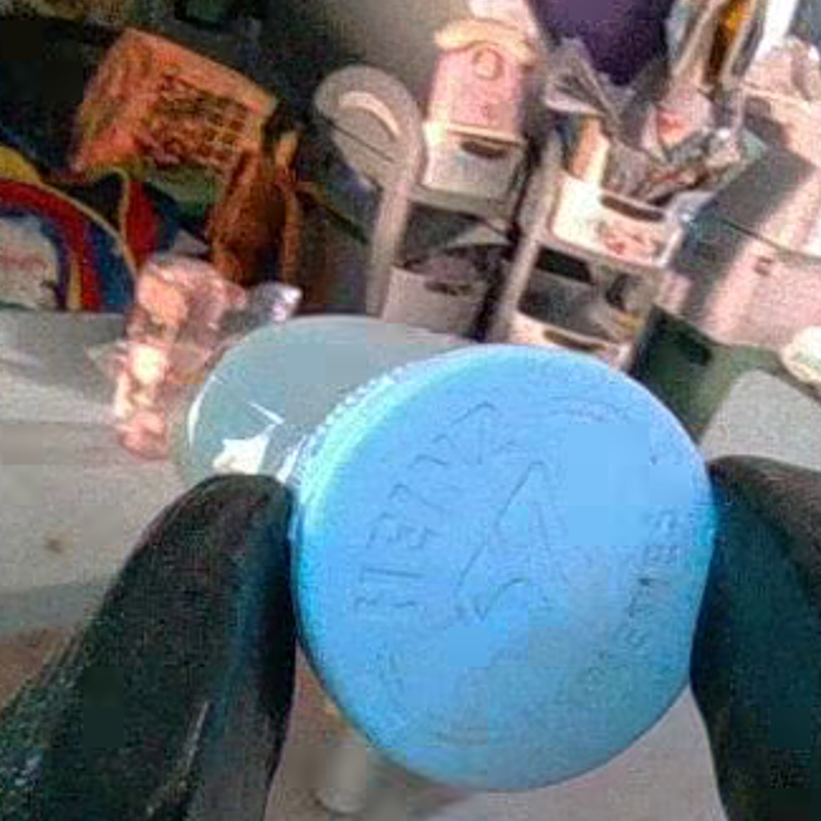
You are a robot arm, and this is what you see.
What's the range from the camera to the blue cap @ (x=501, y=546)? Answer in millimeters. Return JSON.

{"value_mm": 88}

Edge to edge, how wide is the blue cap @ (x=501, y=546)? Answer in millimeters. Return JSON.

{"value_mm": 37}

